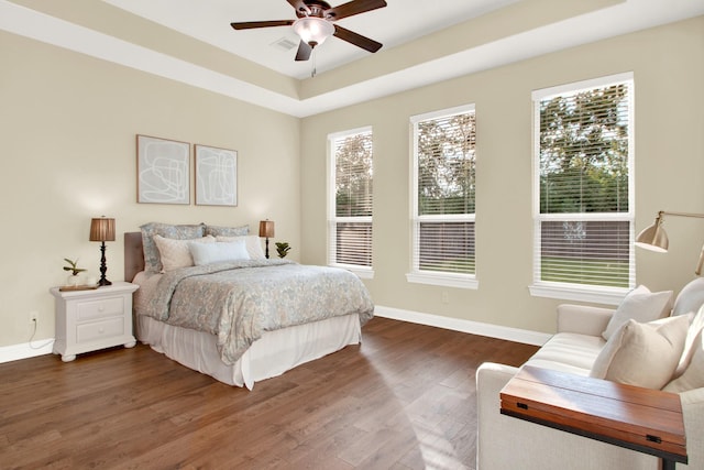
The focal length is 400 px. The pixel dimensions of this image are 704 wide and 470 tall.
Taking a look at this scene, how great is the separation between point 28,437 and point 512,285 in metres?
3.97

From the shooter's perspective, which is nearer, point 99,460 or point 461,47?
point 99,460

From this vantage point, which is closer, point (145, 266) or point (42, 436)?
point (42, 436)

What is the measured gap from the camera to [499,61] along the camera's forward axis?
4.03m

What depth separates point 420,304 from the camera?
4.84m

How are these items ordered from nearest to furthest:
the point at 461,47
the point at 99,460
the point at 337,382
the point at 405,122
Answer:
the point at 99,460 < the point at 337,382 < the point at 461,47 < the point at 405,122

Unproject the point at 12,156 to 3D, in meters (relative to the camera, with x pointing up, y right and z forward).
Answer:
(0.68, -2.97, 3.52)

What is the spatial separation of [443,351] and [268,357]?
1.65 m

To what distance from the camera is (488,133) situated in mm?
4258

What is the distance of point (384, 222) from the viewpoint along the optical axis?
5164mm

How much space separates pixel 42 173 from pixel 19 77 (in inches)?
33.3

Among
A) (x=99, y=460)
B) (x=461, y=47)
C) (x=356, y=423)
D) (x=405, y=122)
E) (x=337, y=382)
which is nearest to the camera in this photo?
(x=99, y=460)

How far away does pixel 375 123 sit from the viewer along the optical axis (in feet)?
17.2

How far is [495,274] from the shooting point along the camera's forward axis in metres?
4.22

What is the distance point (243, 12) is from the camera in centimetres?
365

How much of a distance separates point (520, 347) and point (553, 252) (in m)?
0.98

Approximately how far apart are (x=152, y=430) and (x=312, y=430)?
927mm

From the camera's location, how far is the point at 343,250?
5.73m

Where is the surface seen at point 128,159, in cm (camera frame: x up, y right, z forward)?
(81, -237, 425)

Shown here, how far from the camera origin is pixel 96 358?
11.8 feet

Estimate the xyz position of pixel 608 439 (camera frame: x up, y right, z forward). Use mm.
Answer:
(-552, 692, 1081)

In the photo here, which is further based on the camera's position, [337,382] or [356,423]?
[337,382]

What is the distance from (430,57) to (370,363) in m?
3.01
